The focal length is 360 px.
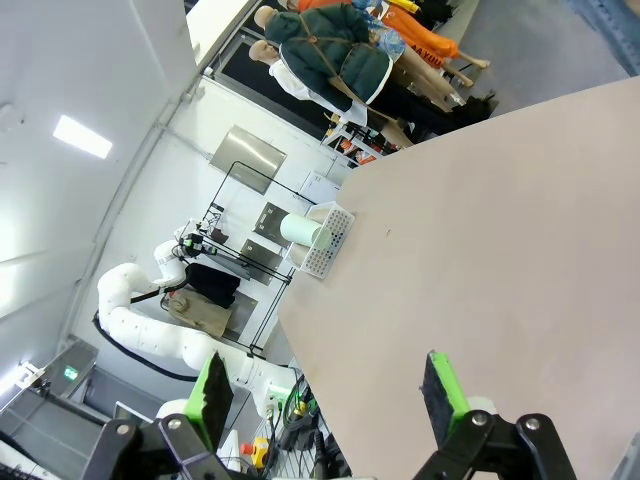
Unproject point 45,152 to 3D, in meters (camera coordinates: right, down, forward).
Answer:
(-1.821, -0.640, 1.813)

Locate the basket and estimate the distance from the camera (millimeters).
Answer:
(333, 247), 974 millimeters

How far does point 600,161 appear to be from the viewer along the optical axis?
0.30 m

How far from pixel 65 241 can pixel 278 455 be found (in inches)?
112.89

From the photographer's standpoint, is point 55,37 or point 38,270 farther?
point 38,270

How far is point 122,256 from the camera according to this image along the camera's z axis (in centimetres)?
375.7

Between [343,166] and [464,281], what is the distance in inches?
159.78

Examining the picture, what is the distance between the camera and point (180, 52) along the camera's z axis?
2.93 metres

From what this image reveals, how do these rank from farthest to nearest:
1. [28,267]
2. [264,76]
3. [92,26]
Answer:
[264,76]
[28,267]
[92,26]

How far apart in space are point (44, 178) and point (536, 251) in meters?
2.73

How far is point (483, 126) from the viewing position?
566 mm

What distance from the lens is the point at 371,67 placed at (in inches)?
74.32

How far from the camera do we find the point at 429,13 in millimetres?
3851

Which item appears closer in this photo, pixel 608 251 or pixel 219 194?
pixel 608 251

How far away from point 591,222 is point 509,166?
0.19 metres

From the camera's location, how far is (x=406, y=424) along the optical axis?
1.318 feet

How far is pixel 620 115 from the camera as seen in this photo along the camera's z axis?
0.938ft

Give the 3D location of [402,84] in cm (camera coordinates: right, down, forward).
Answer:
(53.1, -112.6, 225.0)
